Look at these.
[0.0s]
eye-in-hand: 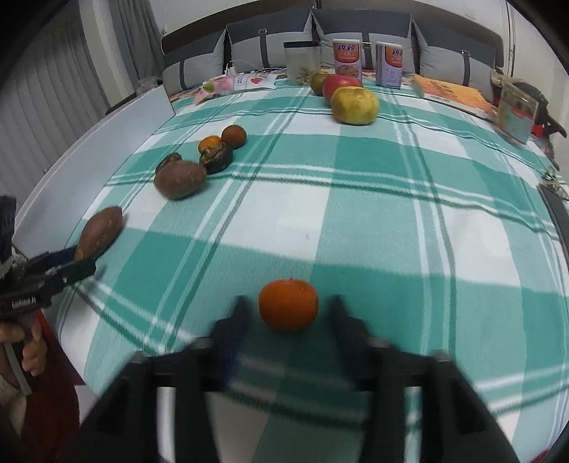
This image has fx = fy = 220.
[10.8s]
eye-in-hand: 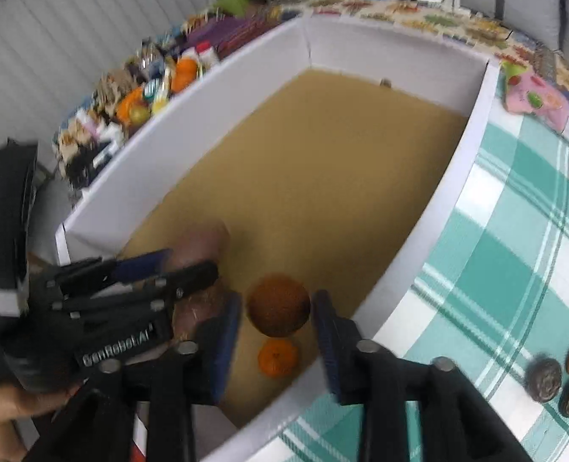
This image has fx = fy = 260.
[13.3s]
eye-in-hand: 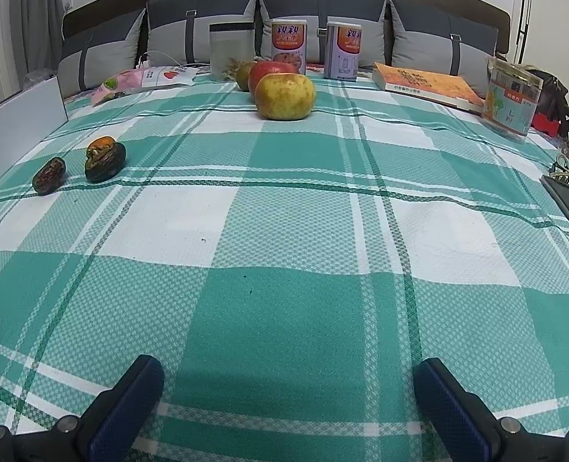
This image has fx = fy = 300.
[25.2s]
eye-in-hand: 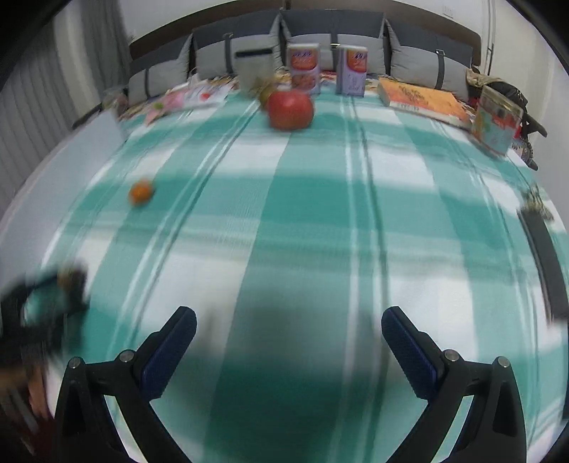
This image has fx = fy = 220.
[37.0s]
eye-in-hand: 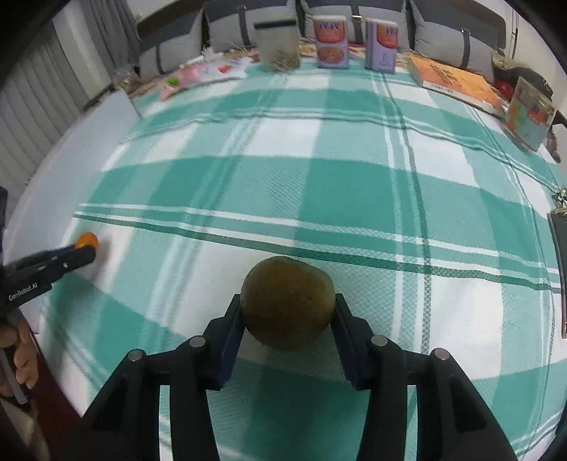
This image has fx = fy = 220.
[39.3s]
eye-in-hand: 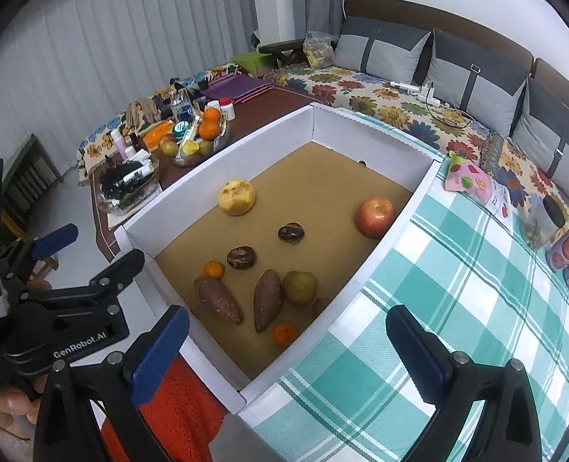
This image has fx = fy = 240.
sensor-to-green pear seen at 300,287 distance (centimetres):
29.3
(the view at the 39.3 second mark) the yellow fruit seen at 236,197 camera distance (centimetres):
38.4
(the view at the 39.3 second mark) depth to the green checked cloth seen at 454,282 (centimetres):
31.1
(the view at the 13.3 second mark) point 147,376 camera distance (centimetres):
8.5
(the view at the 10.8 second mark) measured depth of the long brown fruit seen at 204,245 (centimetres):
18.0
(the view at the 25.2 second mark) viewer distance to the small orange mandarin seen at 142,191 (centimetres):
20.2
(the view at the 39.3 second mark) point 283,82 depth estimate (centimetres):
110.5
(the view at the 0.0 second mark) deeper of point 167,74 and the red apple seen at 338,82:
point 167,74
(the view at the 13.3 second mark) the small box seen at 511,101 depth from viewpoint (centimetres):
32.9
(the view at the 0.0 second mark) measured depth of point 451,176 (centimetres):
17.5
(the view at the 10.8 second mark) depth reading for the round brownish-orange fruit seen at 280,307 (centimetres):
12.1
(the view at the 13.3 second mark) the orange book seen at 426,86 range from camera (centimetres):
45.7
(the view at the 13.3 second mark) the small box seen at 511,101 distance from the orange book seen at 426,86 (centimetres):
16.6
